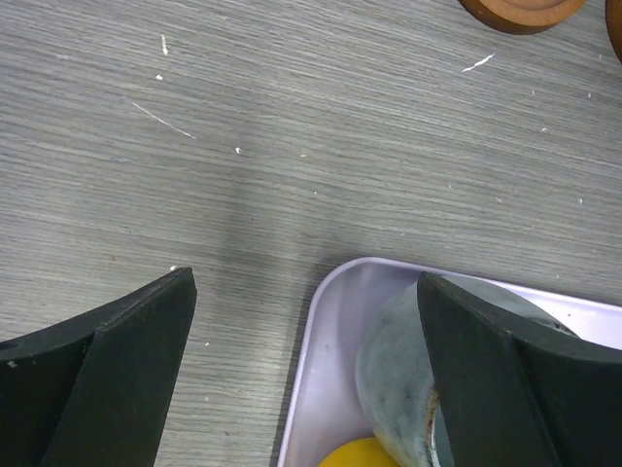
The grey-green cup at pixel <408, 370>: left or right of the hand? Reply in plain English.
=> It's right for the grey-green cup at pixel <408, 370>.
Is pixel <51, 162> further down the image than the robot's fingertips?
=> No.
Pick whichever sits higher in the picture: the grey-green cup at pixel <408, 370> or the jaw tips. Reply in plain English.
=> In the picture, the jaw tips appear higher than the grey-green cup at pixel <408, 370>.
